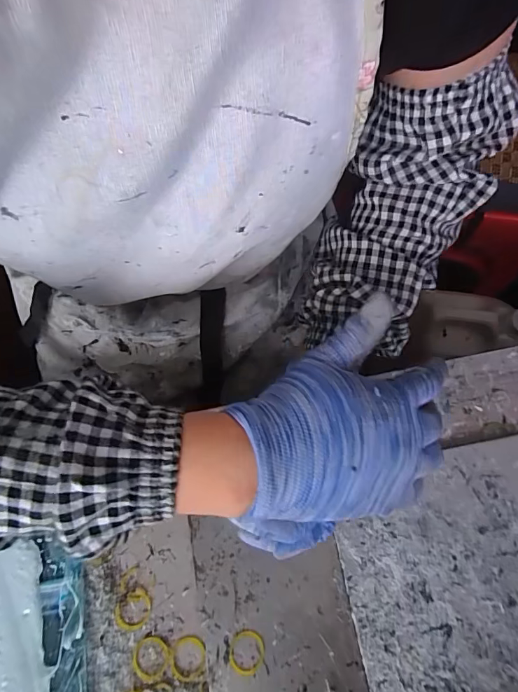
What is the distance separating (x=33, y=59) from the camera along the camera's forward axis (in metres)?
0.14

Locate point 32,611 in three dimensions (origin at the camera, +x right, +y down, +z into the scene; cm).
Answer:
(-18.5, 21.7, 33.6)

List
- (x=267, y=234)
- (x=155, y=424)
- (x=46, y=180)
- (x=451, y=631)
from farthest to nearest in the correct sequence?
(x=451, y=631) → (x=267, y=234) → (x=155, y=424) → (x=46, y=180)

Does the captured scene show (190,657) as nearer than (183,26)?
No

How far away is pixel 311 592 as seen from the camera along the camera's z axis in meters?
0.34

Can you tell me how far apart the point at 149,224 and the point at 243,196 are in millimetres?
55

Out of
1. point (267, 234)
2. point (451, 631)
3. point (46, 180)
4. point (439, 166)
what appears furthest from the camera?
point (451, 631)

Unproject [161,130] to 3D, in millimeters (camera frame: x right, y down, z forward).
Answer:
(-42, -92, 168)

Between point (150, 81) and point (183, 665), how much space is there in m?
0.40

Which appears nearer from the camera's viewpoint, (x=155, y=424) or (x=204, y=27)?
(x=204, y=27)

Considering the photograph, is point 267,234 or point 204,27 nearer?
point 204,27

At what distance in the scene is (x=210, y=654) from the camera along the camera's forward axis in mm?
332

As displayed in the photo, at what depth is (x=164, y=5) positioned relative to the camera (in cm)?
14.3

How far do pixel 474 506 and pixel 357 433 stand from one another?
197 mm

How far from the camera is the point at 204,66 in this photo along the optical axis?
0.503 ft

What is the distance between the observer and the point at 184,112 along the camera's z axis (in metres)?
0.17

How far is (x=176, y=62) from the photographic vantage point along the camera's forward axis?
0.498 feet

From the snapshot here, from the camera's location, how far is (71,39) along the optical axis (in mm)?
139

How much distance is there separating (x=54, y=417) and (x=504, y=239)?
0.82m

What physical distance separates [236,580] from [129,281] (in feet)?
0.86

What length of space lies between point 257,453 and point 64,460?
96 mm

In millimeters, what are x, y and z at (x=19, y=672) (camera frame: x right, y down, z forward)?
(-187, 255, 324)

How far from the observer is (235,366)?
0.47 m
